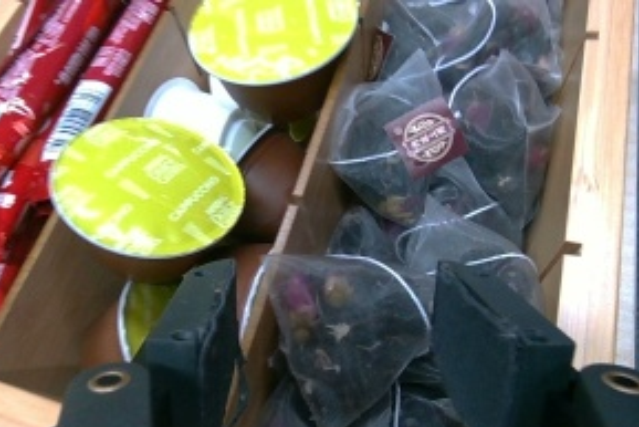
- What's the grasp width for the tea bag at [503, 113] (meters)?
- Roughly 0.032 m
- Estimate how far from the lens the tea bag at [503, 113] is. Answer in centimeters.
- Roughly 14.3 cm
